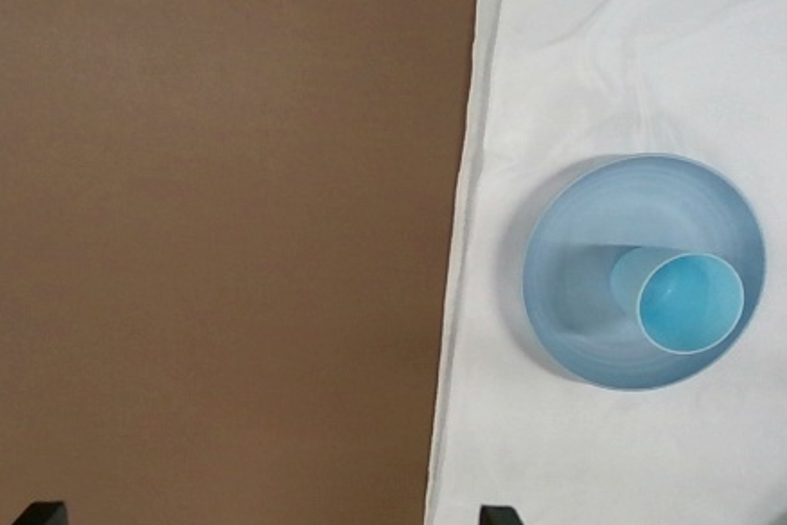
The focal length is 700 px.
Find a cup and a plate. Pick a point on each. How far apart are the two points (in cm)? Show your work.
Cup: pixel (683, 297), depth ≈ 56.1 cm
Plate: pixel (663, 202), depth ≈ 57.5 cm
Offset across the image ≈ 7.9 cm
Depth offset = 57.5 − 56.1 = 1.4 cm
Distance = √(offset across the image² + depth offset²) = √(7.9² + 1.4²) = 8.0 cm
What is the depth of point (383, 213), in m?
0.59
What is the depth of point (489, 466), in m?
0.64
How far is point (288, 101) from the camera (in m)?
0.58
